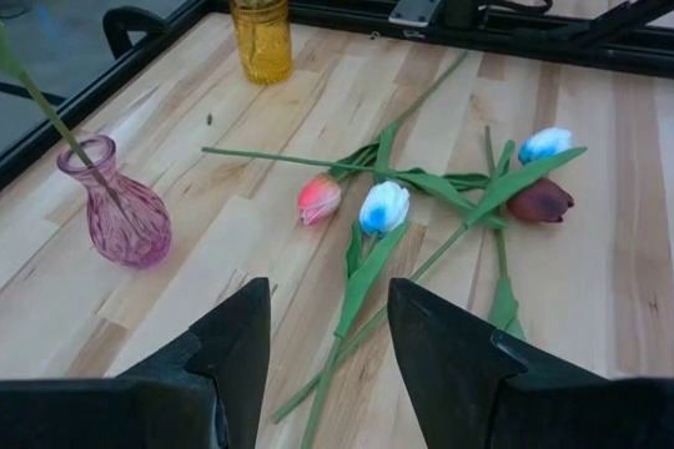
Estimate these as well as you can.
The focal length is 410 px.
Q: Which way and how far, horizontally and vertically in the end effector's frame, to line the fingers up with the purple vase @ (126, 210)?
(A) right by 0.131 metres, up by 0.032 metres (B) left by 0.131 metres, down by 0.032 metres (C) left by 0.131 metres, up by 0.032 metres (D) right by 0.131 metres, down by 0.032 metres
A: B
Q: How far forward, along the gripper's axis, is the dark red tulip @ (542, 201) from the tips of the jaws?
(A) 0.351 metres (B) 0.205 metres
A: B
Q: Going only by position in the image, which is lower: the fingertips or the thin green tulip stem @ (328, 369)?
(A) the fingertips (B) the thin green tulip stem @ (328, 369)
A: B
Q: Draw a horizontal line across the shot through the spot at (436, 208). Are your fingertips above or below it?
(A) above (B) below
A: B
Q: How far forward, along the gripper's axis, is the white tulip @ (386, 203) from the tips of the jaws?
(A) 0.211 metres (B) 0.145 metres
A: A
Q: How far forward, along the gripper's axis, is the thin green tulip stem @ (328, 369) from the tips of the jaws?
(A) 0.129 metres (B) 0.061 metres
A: A
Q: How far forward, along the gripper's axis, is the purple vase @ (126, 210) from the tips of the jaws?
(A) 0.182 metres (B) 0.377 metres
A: A
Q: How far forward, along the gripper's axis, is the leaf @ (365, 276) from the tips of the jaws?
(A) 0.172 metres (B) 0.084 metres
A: A
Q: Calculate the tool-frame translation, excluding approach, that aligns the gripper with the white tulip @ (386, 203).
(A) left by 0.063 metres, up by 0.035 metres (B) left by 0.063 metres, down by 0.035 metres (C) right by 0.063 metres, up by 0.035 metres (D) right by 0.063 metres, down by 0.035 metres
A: D
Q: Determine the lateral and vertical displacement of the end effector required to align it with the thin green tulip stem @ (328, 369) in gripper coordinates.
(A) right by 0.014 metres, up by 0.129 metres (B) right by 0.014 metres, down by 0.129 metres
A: B
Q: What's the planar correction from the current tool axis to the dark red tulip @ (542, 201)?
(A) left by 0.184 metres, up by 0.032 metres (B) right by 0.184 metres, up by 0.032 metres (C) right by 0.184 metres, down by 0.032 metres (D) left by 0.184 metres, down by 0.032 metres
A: C
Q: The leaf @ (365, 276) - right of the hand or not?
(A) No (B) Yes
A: B
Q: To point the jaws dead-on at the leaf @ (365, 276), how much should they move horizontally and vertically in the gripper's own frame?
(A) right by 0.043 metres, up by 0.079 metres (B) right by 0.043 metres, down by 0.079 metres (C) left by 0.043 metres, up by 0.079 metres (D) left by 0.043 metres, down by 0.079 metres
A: B
